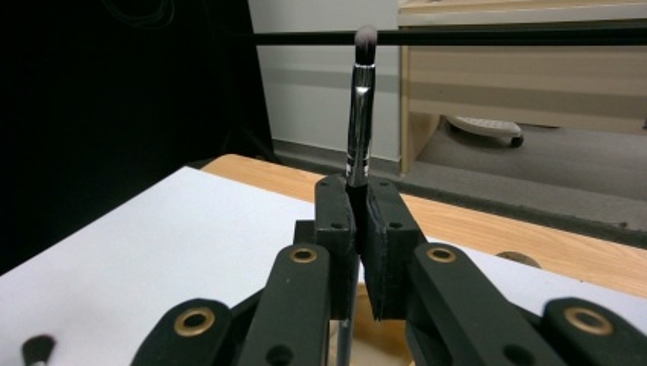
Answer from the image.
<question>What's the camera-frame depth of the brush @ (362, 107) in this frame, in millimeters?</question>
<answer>Approx. 89 mm.</answer>
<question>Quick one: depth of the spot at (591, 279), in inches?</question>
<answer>Approx. 13.3 in.</answer>
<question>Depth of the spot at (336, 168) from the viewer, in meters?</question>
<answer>Approx. 1.661 m.</answer>
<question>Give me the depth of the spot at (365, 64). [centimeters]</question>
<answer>Approx. 8.5 cm.</answer>
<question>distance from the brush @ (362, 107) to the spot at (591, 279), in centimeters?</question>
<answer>Approx. 38.5 cm.</answer>
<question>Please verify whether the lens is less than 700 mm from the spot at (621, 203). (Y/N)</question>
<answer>N.</answer>
